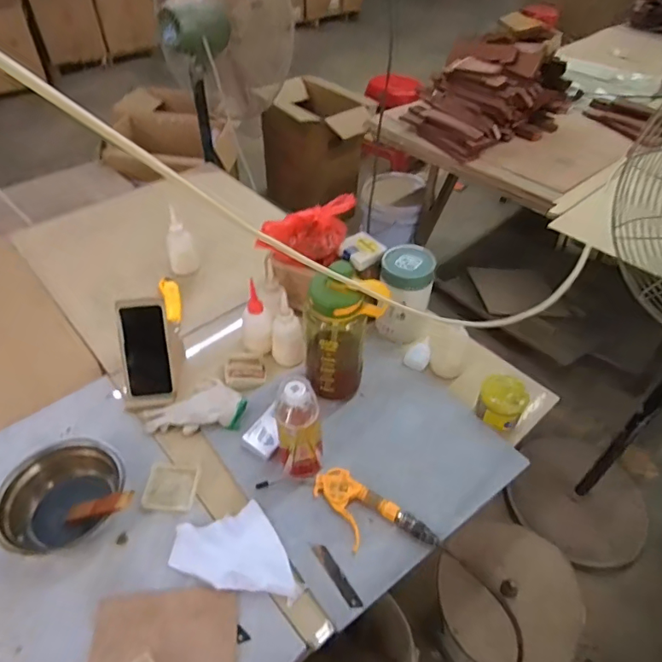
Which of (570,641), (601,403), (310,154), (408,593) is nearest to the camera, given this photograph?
(570,641)

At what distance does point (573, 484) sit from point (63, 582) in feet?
4.72

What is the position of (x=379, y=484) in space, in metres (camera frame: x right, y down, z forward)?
(0.076, 0.243, 0.772)

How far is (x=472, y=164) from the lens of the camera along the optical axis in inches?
66.68

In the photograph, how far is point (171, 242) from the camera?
1131 millimetres

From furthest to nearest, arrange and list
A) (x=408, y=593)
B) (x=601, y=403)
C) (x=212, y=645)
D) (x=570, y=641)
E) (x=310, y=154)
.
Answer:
(x=310, y=154), (x=601, y=403), (x=408, y=593), (x=570, y=641), (x=212, y=645)

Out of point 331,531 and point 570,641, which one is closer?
point 331,531

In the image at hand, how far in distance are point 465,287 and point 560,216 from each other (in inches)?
34.81

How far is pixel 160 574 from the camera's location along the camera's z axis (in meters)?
0.69

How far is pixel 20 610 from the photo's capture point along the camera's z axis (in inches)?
25.51

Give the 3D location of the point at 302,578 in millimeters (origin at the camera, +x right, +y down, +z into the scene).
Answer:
(-40, 347, 684)

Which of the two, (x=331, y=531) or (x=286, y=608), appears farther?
(x=331, y=531)

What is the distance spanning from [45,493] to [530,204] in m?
1.45

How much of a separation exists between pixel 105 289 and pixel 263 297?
1.315ft

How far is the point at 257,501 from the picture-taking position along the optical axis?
0.75 metres

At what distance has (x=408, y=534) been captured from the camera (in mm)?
713

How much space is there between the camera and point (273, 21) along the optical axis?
1.60 m

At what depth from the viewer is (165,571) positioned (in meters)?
0.69

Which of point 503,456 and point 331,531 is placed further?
point 503,456

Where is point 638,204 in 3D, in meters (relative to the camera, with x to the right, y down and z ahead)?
(0.594, -0.245, 0.945)

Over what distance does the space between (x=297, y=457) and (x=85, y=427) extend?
39.7 centimetres

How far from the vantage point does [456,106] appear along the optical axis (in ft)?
5.74

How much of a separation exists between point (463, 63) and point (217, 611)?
1.87 meters
